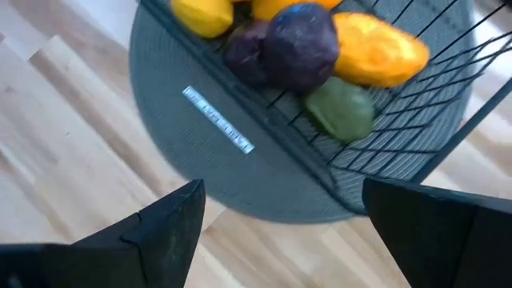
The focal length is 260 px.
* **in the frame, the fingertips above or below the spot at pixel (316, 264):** above
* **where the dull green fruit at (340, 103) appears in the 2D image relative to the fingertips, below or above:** above
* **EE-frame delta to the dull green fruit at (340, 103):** right 6.0 centimeters; up 0.9 centimeters; forward 13.2 centimeters
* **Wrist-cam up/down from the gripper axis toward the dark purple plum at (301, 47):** up
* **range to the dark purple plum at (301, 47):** 18.5 centimeters
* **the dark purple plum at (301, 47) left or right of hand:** right
